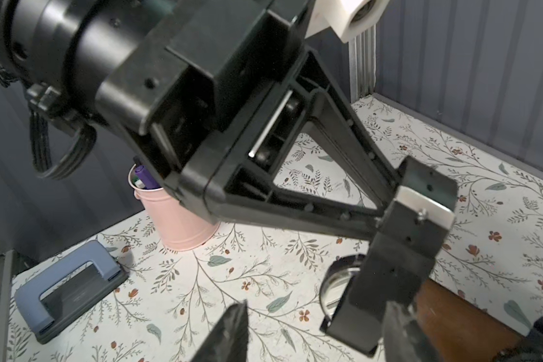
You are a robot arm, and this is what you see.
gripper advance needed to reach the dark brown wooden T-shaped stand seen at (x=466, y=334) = 7.3 centimeters
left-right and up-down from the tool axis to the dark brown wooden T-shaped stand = Right: 9.4 centimeters / down: 11.2 centimeters
